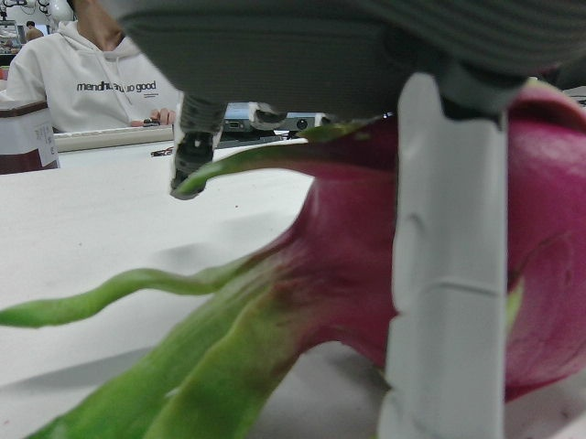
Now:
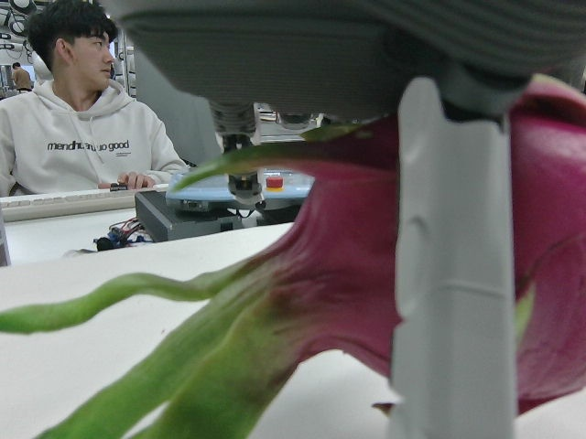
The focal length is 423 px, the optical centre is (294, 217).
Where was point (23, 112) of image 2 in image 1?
[50, 52]
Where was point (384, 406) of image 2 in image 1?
hidden
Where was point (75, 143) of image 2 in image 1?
[103, 83]
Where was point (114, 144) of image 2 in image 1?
[142, 85]
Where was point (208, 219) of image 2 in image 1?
[251, 138]
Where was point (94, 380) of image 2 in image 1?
[184, 239]
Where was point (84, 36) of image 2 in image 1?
out of view
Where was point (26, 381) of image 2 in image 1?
[119, 240]
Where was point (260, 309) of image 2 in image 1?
moved
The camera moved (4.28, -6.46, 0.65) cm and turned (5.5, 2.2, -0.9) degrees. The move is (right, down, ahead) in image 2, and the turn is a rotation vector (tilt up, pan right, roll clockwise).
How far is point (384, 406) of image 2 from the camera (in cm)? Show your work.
Match in image 1: hidden, so can't triangulate
Depth by eye ≈ 18.4 cm
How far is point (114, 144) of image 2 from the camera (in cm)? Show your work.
Match in image 1: (142, 85)
Lens distortion: small
Without the rotation = (142, 85) rotated by (-5.5, -2.2, 0.9) degrees = (129, 124)
Parallax in y = 124 − 144 = -20 px
Pixels from centre = 124 − 217 = -93 px
Depth = (focal length × move down − pixels from centre × move ahead) / parallax = (423 × (-6.46) − (-93) × 0.65) / (-20) = (-2732.58 − (-60.45)) / (-20) = -2672.13 / (-20) = 133.6 cm
